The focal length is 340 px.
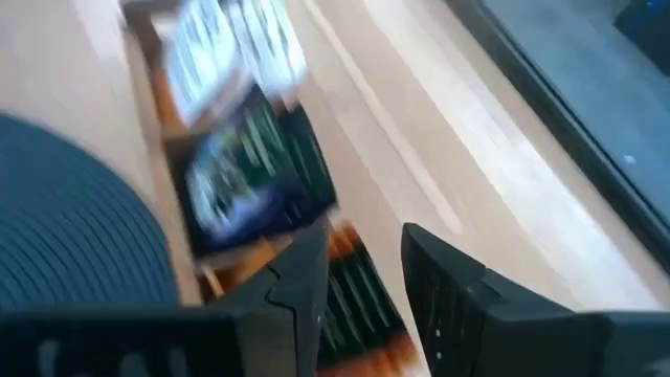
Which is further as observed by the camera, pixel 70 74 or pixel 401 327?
pixel 70 74

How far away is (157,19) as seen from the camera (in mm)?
196

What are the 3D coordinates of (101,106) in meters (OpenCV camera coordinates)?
(-0.160, -0.055, 0.230)

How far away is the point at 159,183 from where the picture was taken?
6.84 inches

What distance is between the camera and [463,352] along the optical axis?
0.069m

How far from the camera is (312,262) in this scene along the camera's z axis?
78 millimetres

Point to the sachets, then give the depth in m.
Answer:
(251, 172), 0.170 m

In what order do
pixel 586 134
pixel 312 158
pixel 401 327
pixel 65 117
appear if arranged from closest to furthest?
pixel 401 327, pixel 312 158, pixel 65 117, pixel 586 134

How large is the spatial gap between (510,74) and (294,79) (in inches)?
10.10

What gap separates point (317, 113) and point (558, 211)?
22.1cm

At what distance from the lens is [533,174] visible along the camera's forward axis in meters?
0.300

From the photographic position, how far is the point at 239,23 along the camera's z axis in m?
0.201

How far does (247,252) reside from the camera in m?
0.167

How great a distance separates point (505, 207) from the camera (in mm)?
278

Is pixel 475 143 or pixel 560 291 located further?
pixel 475 143

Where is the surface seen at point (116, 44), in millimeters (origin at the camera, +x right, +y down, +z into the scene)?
(-163, -106, 252)

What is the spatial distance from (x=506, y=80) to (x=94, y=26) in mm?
364

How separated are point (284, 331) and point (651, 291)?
14.15 inches
